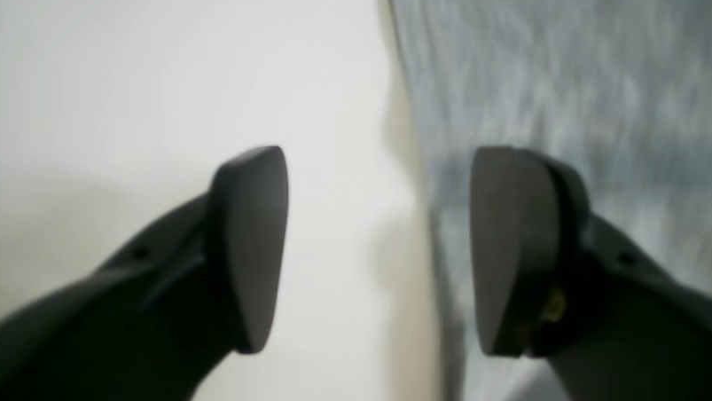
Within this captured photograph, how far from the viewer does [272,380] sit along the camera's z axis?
0.23m

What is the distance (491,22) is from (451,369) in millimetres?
152

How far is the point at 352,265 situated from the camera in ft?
0.73

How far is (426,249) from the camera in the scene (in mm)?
211

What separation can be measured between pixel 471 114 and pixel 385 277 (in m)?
0.08

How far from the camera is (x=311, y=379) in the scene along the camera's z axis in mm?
223

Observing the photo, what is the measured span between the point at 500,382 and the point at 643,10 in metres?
0.16

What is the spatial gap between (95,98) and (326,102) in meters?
0.14

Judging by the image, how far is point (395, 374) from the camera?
0.21 m

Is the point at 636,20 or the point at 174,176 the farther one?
the point at 174,176

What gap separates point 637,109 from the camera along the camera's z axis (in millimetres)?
186

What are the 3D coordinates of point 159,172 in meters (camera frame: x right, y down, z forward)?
(-0.104, -0.014, 0.263)

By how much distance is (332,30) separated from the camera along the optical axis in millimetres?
239

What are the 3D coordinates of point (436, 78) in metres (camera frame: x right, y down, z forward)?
(0.037, -0.055, 0.218)

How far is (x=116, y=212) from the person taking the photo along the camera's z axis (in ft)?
0.88

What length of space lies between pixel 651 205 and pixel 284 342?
170 millimetres

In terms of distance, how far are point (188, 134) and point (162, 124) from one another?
0.68 inches

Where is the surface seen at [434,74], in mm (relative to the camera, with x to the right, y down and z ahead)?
(36, -57, 218)

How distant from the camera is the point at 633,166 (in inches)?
7.27

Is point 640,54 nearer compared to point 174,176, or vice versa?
point 640,54

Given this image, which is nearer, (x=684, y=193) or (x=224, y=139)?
(x=684, y=193)
